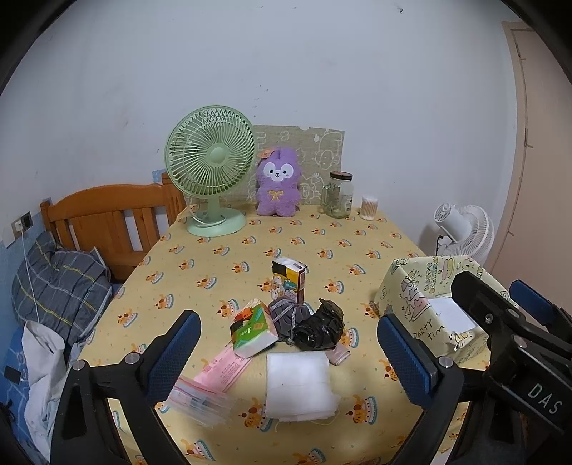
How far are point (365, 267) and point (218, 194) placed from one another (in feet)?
1.224

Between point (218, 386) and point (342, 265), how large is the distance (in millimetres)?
335

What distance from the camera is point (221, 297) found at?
351 millimetres

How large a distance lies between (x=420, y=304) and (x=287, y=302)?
17.3 centimetres

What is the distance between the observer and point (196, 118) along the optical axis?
0.363 m

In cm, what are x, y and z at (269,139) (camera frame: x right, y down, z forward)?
(-6.2, -36.3, 65.6)

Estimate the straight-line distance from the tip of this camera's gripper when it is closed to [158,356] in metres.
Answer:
0.081

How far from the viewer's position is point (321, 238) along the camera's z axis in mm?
559

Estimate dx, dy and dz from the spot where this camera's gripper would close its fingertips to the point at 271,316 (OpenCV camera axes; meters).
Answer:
(-0.022, 0.052, 0.149)

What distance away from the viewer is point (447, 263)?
0.303m

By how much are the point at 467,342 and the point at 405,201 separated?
75.6 centimetres

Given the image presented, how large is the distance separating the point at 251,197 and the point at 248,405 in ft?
2.176

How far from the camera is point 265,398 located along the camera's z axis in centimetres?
20.7

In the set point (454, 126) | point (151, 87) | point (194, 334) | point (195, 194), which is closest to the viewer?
point (194, 334)

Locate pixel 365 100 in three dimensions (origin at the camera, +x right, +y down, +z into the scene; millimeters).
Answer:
(265, -514, 597)

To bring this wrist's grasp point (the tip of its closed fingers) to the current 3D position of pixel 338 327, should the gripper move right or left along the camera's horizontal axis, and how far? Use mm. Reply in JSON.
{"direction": "right", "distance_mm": 62}

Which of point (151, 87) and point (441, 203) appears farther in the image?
point (441, 203)

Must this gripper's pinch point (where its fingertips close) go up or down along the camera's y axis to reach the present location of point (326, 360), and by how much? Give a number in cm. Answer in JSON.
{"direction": "down", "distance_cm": 9.5}

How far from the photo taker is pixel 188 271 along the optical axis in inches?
16.06

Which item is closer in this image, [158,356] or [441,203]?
[158,356]

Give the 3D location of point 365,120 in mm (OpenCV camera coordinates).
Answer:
(265, -449, 634)

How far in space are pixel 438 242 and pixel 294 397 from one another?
0.807m

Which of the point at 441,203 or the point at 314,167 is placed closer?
the point at 314,167

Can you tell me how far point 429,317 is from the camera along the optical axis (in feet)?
0.645

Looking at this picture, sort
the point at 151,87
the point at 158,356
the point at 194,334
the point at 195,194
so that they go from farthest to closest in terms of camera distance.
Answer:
the point at 151,87 → the point at 195,194 → the point at 194,334 → the point at 158,356

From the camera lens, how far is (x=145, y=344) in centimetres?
24.7

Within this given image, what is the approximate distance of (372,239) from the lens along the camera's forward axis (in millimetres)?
559
